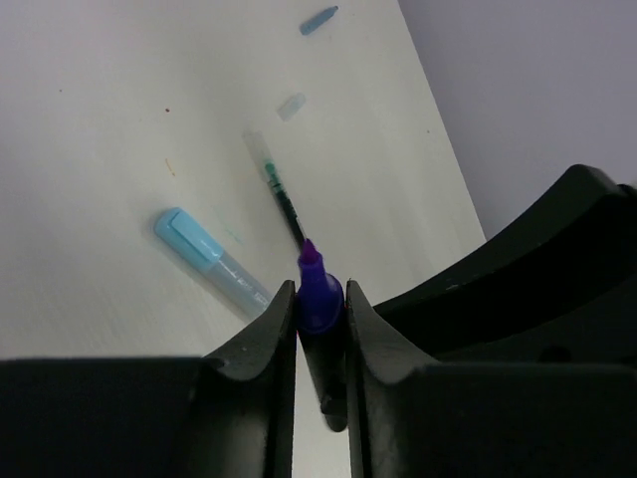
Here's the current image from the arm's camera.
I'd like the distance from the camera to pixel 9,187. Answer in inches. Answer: 8.0 in
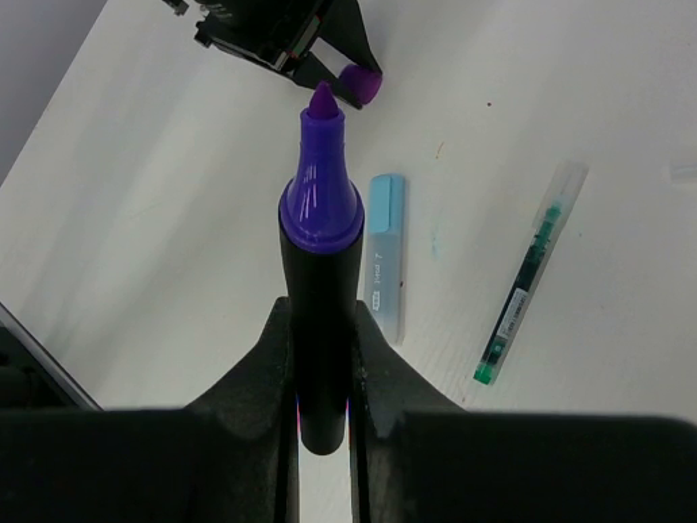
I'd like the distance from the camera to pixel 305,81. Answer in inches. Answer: 14.0 in
